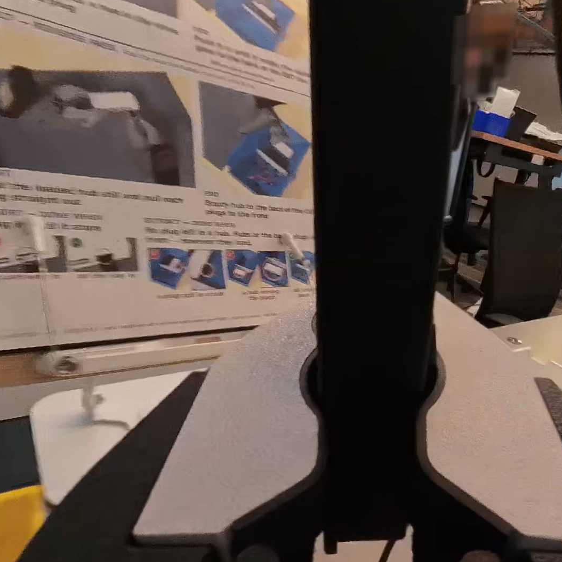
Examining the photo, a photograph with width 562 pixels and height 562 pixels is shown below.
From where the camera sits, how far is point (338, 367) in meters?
0.08

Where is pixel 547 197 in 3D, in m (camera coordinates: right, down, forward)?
(0.941, -0.301, 1.394)

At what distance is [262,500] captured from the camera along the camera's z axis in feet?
0.22

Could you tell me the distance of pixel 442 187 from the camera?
0.06 metres

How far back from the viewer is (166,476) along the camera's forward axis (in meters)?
0.07

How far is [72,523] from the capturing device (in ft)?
0.22

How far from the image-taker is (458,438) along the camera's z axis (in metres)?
0.07

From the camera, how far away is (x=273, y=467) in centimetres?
7.2

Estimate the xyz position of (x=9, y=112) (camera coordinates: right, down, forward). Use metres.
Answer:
(-0.155, -0.097, 0.310)

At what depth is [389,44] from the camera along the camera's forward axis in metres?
0.06

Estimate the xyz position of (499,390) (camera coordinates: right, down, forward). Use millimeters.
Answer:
(45, 23, 80)

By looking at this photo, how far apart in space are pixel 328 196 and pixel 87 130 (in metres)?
0.30

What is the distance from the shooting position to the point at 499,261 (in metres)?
1.27
